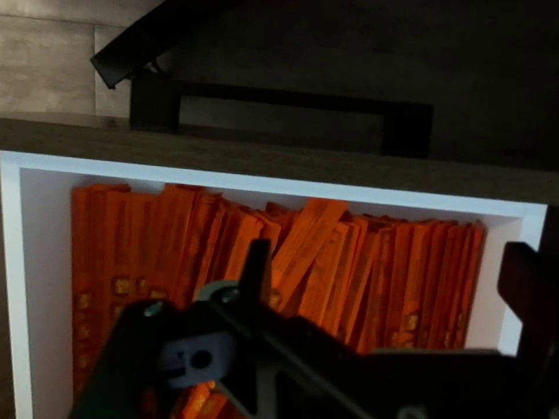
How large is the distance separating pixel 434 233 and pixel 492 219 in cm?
4.2

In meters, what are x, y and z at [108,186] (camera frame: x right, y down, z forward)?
(-0.142, -0.019, 0.364)

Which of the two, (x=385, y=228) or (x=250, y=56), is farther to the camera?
(x=250, y=56)

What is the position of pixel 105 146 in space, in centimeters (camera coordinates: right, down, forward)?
(-9.8, -3.6, 24.9)

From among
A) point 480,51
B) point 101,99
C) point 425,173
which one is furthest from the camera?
point 101,99

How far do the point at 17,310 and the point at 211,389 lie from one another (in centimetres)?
17.1

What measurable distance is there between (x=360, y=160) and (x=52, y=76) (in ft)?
3.75

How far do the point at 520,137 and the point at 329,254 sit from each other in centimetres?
85.1

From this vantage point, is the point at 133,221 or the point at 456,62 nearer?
the point at 133,221

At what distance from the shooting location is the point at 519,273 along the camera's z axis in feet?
0.47

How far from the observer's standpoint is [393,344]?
13.55 inches

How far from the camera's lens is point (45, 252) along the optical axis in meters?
0.33

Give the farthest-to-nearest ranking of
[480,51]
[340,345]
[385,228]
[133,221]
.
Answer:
[480,51] > [133,221] > [385,228] > [340,345]

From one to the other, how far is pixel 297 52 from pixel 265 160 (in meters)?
0.84

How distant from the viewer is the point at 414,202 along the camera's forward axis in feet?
0.80

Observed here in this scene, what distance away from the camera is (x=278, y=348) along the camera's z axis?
0.289 feet

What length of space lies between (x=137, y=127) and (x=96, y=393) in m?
0.23

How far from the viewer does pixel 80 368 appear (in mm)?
389

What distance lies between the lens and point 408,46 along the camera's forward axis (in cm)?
96.3

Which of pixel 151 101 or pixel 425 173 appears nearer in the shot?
pixel 425 173

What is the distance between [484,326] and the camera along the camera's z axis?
29.7 cm

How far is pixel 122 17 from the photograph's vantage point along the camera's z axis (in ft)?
3.50

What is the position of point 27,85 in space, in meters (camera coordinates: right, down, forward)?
(-0.650, -0.321, 1.149)
